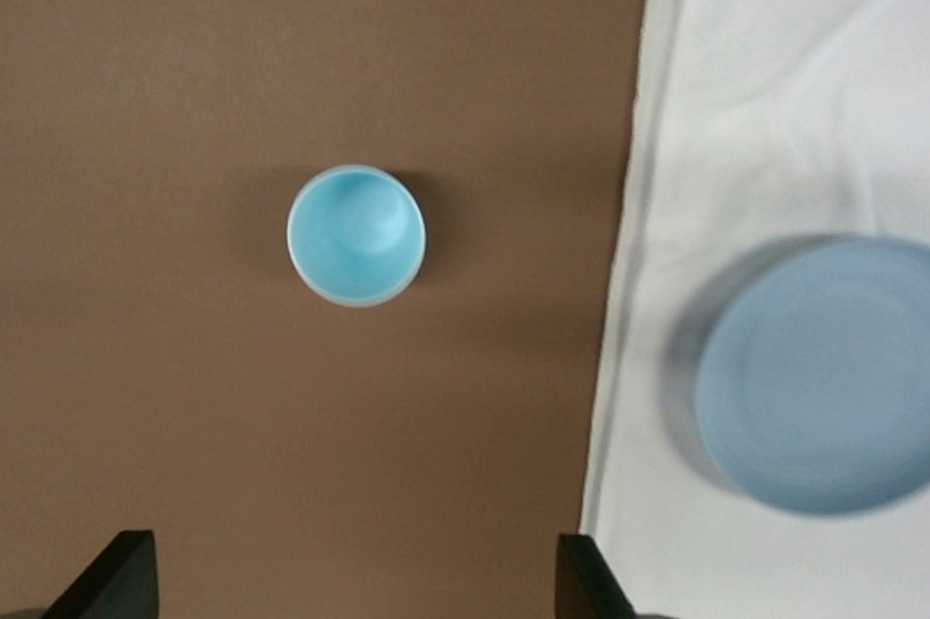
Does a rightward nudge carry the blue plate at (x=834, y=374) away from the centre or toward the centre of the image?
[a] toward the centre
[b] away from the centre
b

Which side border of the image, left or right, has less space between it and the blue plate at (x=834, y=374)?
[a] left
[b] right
b

